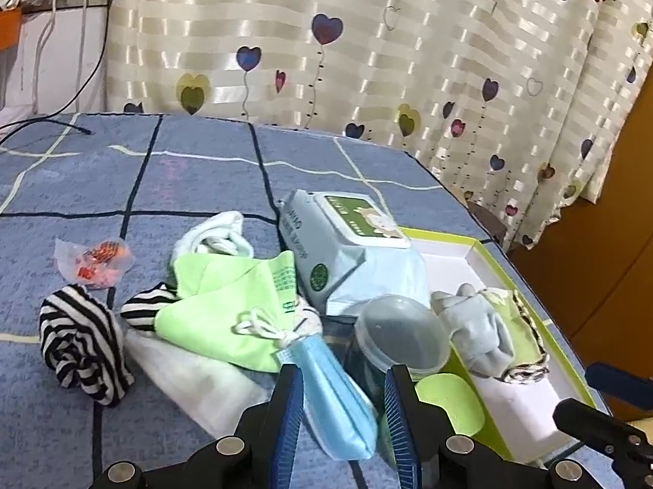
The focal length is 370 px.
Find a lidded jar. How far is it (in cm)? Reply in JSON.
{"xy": [402, 336], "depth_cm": 24.7}
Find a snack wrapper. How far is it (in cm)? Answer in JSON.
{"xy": [93, 259], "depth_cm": 24.3}
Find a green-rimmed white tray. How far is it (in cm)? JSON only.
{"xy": [485, 253], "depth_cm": 44.9}
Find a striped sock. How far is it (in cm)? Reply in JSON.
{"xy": [81, 346], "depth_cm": 17.8}
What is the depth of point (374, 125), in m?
0.76
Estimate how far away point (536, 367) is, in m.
0.31
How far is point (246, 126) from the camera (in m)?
0.58
